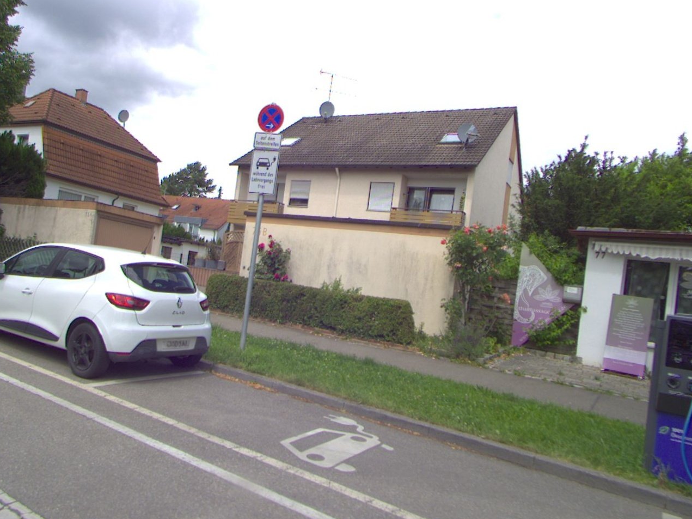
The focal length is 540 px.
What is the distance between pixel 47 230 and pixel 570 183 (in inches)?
686

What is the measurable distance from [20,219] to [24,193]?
260 centimetres

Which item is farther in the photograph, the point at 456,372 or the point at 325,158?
the point at 325,158

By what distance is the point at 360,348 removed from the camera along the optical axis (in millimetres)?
10207

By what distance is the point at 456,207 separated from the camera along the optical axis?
2362 cm

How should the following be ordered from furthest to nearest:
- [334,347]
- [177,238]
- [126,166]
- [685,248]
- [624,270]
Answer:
[177,238]
[126,166]
[624,270]
[685,248]
[334,347]

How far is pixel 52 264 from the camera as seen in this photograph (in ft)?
20.5

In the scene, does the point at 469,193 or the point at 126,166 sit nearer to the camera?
the point at 469,193

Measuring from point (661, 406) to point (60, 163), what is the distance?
2878 centimetres

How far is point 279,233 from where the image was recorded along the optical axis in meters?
13.9

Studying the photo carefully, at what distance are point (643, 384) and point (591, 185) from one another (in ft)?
33.3

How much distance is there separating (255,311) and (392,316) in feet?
11.1

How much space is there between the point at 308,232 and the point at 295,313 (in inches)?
101

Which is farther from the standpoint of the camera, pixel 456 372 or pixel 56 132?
pixel 56 132

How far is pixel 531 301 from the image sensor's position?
12187 mm

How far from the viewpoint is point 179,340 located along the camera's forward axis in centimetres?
629

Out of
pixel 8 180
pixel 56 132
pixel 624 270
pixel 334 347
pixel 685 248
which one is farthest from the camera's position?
pixel 56 132

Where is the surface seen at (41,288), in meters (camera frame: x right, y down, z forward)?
(-3.75, 0.35, 6.27)

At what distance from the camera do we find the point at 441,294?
11.9 m

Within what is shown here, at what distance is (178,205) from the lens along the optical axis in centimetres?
7161

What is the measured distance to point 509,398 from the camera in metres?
7.41

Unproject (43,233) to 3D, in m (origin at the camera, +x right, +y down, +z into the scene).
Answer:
(-10.86, -0.91, 18.32)

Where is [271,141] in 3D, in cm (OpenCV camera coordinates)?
(-107, -163, 766)
